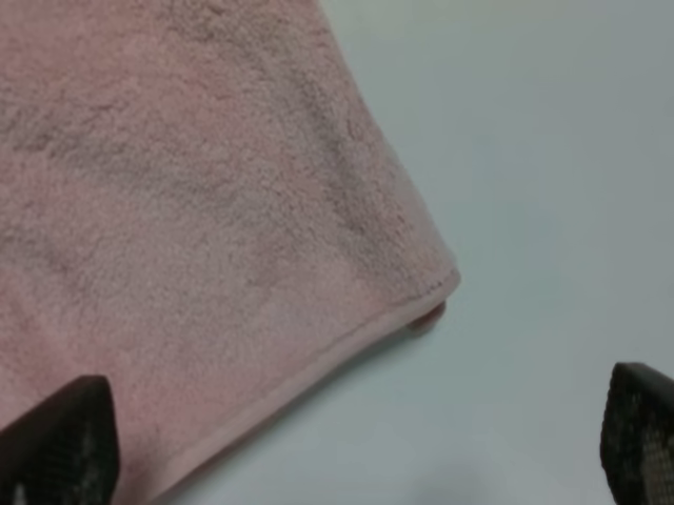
The distance between the lens and the stitched hem at pixel (317, 363) is 19.0 cm.
In camera coordinates, the surface at (486, 218) has a depth of 23.1 cm.
In the comparison between the surface at (229, 450) and the surface at (6, 444), the closer to the camera is the surface at (6, 444).
The surface at (210, 302) lies at roughly 19.0 cm from the camera.
